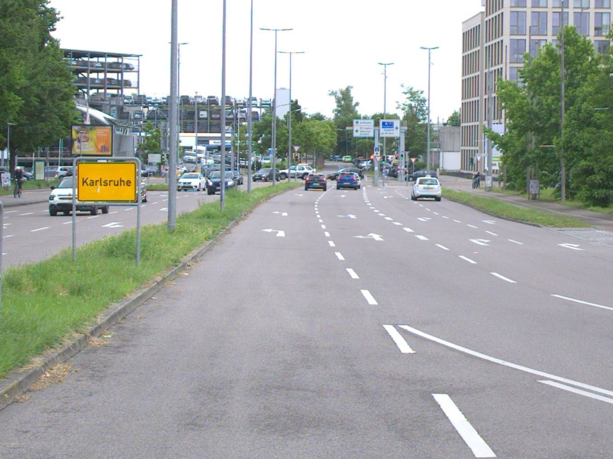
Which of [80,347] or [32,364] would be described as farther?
[80,347]

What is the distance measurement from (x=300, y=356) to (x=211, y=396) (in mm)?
2990

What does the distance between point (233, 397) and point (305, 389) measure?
0.76m

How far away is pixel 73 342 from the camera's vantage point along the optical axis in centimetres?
1378

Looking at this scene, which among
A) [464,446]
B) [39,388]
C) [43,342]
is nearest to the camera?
[464,446]

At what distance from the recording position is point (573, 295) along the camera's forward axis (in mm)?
25233

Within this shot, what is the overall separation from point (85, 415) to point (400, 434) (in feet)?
7.13

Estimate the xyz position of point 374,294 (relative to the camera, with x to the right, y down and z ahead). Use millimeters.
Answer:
(1009, 958, 23437)

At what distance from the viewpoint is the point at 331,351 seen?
15.3 meters

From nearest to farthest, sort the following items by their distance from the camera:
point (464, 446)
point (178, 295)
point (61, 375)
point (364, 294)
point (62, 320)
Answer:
point (464, 446)
point (61, 375)
point (62, 320)
point (178, 295)
point (364, 294)

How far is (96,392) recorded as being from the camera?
11.8m

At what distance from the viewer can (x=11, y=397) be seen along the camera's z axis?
34.8ft

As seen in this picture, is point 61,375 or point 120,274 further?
point 120,274

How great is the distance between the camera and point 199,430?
10.1 metres

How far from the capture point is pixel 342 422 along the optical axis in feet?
34.7

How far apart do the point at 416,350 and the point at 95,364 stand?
3.43 meters

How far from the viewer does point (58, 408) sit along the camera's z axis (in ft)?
36.1

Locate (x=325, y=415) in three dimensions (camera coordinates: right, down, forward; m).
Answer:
(0.13, 1.28, 10.93)

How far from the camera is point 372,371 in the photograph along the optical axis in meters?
13.8

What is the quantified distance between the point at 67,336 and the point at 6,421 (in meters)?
3.47

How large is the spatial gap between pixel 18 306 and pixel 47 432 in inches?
245

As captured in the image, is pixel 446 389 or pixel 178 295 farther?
pixel 178 295

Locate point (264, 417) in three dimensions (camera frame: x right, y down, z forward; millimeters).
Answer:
(-288, 1272, 10763)
